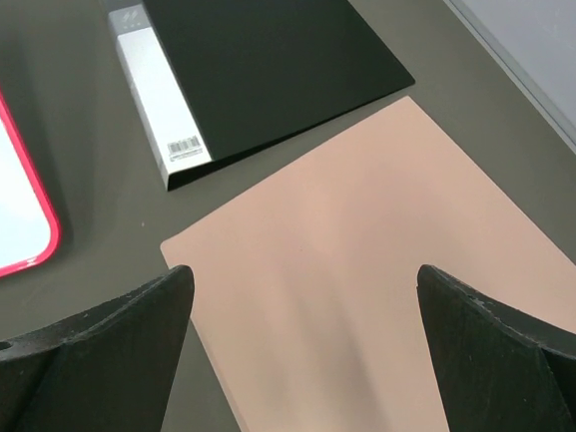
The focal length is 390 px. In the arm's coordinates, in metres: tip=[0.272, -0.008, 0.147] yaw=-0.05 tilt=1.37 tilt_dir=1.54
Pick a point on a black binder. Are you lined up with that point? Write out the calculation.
Black binder: pixel (265, 58)
Going straight down, the gripper lands at: (326, 340)
Gap right in the image ~ -0.053 m
Gap up in the image ~ 0.267 m
Image right, in the arm's axes = (cos(yaw), sin(yaw)) = (cos(-0.05), sin(-0.05)) = (0.999, -0.050)
Image up, in the arm's axes = (-sin(yaw), cos(yaw)) = (0.050, 0.999)
Move = gap right * image right + gap up * image up = -0.053 * (0.999, -0.050) + 0.267 * (0.050, 0.999) = (-0.040, 0.269) m
New position = tip + move = (0.272, -0.008) + (-0.040, 0.269) = (0.232, 0.261) m
Distance to move = sqrt((-0.040)**2 + 0.269**2) = 0.272 m
Lined up (within 0.02 m)? 0.272 >= 0.02, so no
